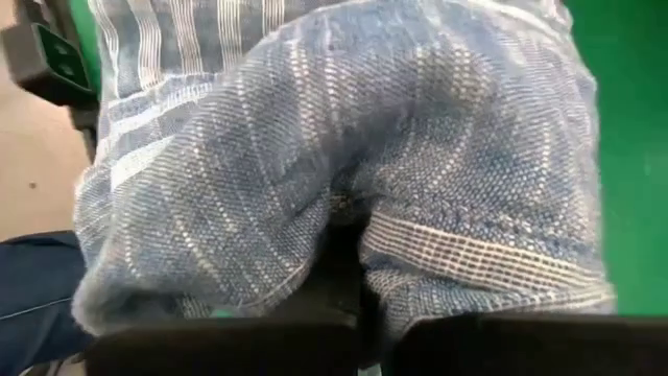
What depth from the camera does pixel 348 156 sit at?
0.070 metres

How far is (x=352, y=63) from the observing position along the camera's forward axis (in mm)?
62

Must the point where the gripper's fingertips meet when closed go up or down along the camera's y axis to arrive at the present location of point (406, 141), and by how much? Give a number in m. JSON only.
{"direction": "up", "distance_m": 0.028}

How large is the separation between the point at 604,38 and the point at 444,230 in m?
0.360

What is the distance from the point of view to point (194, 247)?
64 mm

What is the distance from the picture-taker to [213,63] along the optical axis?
0.358 ft

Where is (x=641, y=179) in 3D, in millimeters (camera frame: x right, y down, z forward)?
(266, -9, 288)

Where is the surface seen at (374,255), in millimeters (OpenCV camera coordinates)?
(9, 14, 73)

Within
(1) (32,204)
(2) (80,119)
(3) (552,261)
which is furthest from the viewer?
(1) (32,204)

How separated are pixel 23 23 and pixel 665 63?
524 mm

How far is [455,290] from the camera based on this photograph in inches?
2.51

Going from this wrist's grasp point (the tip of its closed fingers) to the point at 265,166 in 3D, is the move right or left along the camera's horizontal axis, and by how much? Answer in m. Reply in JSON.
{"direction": "left", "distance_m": 0.024}

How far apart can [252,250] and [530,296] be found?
0.053 metres

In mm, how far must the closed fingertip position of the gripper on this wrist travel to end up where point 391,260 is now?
39

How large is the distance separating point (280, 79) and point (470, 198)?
0.043 meters

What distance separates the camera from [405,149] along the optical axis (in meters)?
0.069

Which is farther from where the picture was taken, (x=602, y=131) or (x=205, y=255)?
(x=602, y=131)

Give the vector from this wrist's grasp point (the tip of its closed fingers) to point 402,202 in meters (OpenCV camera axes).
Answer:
(0.004, -0.016, -0.040)

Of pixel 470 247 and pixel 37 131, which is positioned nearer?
pixel 470 247

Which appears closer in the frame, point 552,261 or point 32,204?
point 552,261

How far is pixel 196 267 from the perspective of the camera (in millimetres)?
64

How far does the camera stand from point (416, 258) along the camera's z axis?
0.066 meters

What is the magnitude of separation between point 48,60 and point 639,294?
490mm

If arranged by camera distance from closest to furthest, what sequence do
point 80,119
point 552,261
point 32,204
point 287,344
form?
point 287,344 < point 552,261 < point 80,119 < point 32,204

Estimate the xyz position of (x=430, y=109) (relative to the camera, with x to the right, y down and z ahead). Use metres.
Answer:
(0.019, -0.015, 0.064)

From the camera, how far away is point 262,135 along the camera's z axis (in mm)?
64
